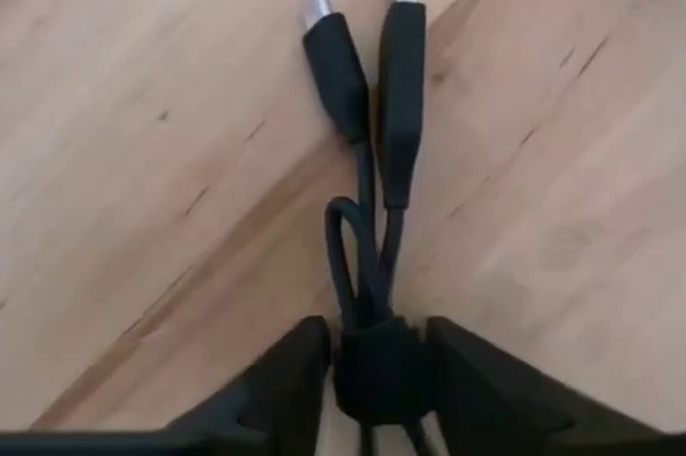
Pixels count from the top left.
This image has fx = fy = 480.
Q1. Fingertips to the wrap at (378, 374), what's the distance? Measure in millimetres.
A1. 18 mm

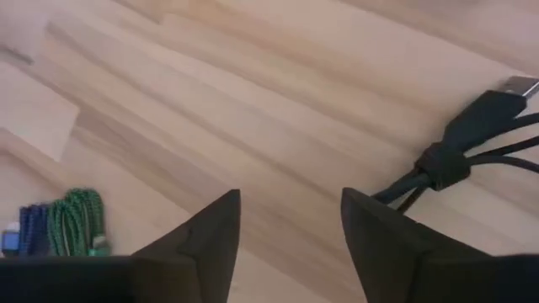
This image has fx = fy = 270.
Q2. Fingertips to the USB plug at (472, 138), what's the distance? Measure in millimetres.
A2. 85 mm

